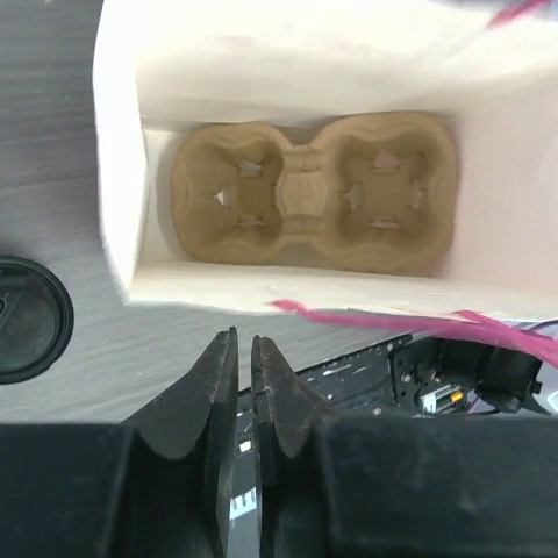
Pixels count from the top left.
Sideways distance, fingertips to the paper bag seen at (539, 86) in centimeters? 15.7 cm right
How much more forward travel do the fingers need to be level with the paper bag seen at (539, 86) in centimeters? 16.8 cm
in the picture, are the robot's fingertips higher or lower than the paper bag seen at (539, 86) lower
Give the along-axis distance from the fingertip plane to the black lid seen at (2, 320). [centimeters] 13.4 cm
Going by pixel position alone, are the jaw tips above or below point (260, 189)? below
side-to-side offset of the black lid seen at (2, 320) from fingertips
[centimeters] 18.1 cm left
